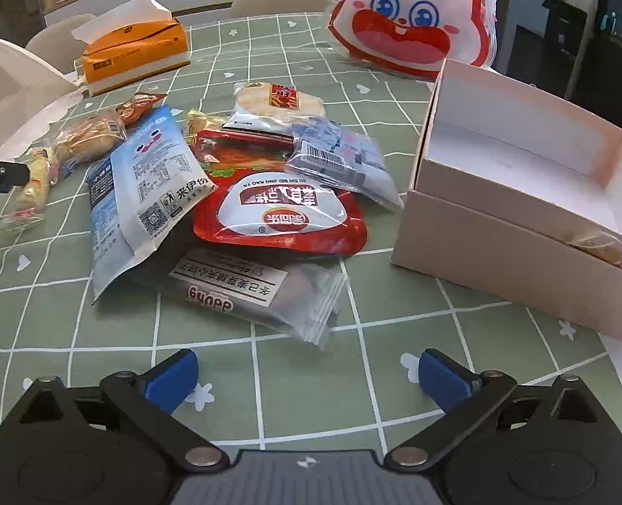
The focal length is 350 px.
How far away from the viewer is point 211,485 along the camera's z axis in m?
0.046

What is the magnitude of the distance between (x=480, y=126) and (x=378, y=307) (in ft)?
0.734

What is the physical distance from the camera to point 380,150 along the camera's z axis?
10.37 inches

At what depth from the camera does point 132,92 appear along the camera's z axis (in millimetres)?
383

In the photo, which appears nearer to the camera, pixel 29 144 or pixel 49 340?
pixel 49 340

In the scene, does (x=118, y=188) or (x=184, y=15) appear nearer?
(x=118, y=188)

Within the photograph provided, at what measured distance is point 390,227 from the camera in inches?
8.21

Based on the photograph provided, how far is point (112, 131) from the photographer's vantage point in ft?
0.882

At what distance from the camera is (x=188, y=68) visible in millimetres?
420

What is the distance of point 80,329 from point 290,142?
184 mm

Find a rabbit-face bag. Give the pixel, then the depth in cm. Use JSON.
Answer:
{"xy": [410, 16], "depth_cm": 33.1}

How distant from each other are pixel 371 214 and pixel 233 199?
8.6cm

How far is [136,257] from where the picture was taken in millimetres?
160

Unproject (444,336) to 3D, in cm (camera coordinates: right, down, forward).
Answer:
(6.5, 4.0, 15.8)

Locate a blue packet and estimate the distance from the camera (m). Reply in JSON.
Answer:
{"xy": [148, 189], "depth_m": 0.176}

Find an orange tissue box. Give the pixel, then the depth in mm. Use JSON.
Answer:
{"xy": [134, 49], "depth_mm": 380}

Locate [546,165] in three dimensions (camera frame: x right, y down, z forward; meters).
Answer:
(0.220, -0.085, 0.266)

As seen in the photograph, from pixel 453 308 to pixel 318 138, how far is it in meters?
0.137

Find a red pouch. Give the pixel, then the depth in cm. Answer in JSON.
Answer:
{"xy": [284, 213], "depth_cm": 18.0}

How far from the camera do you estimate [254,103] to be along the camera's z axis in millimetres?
260

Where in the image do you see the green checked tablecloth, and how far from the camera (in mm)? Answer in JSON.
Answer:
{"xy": [68, 330], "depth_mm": 157}

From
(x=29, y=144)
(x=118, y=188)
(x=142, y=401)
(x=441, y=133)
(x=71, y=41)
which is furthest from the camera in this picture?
(x=71, y=41)

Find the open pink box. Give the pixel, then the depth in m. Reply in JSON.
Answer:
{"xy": [536, 199], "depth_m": 0.127}
